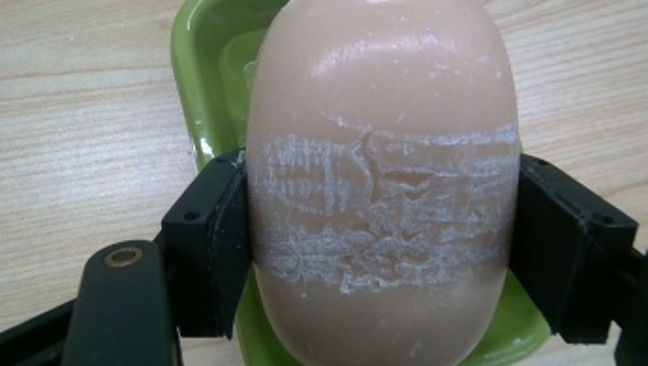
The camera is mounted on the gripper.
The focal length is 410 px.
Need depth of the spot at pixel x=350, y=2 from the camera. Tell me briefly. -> The spot at pixel x=350, y=2 is at a depth of 6.6 centimeters.
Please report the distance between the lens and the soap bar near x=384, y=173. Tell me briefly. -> The camera sees the soap bar near x=384, y=173 at a depth of 6.4 centimeters.
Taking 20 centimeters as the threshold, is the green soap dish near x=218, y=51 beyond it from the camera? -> nope
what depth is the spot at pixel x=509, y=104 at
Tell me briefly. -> In this image, the depth of the spot at pixel x=509, y=104 is roughly 7.0 centimeters.
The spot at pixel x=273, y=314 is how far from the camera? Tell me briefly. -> In this image, the depth of the spot at pixel x=273, y=314 is roughly 7.9 centimeters.
